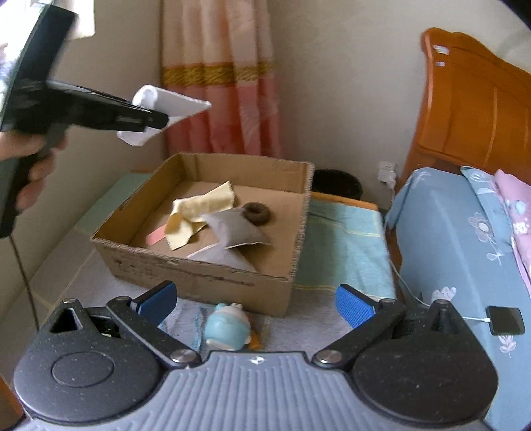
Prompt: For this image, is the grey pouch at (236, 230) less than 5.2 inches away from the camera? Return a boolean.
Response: False

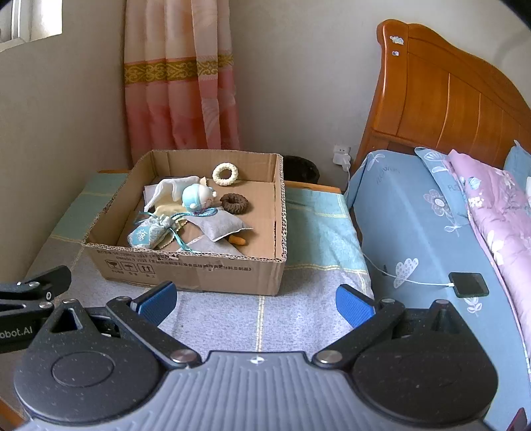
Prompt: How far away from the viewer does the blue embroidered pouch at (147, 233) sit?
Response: Roughly 12.9 inches.

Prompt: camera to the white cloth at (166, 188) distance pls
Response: Roughly 14.4 inches.

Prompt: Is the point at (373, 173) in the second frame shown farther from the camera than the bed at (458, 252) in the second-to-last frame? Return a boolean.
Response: True

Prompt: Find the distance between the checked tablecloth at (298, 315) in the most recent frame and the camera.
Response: Roughly 11.8 inches.

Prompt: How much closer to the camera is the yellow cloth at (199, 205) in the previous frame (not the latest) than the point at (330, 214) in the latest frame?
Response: 3.3 inches.

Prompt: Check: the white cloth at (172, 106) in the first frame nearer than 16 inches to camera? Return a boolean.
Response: True

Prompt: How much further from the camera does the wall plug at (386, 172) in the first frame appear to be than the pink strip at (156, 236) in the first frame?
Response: Roughly 28.1 inches.

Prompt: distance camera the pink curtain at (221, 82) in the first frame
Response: Roughly 24.2 inches.

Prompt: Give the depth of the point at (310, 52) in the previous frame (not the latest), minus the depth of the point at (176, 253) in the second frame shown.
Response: 21.9 inches.

